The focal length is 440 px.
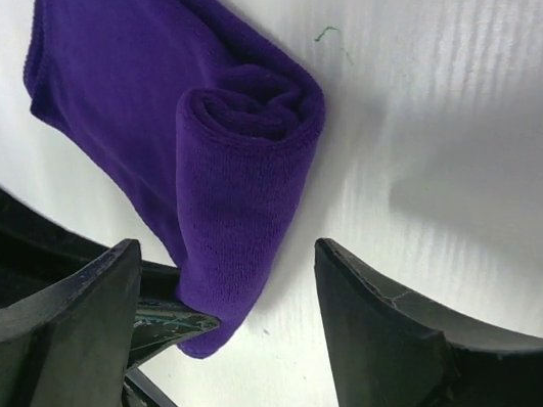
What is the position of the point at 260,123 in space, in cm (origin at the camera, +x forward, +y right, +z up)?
(15.8, -0.4, 2.9)

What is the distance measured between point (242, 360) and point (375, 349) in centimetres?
20.1

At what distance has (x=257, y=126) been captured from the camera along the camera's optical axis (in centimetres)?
15.7

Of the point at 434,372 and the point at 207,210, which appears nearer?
the point at 434,372

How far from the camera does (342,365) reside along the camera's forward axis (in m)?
0.116

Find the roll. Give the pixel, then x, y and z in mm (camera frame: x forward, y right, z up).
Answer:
(227,249), at (180, -18, -18)

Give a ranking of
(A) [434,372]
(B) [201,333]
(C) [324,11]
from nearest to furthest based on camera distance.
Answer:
(A) [434,372] → (C) [324,11] → (B) [201,333]

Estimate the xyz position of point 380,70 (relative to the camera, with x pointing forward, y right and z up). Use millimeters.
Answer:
(147, 35, 43)

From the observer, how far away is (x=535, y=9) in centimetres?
11.4

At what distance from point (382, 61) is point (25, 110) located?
1.208 feet

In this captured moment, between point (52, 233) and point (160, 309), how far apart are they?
0.205 ft

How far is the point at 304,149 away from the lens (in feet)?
0.516

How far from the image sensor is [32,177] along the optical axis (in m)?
0.448

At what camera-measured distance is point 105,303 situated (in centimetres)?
10.4

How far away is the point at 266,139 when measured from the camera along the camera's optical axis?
0.509 ft

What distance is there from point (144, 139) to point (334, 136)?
0.128 metres

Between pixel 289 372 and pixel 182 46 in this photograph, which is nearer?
pixel 182 46

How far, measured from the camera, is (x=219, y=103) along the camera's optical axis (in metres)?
0.160
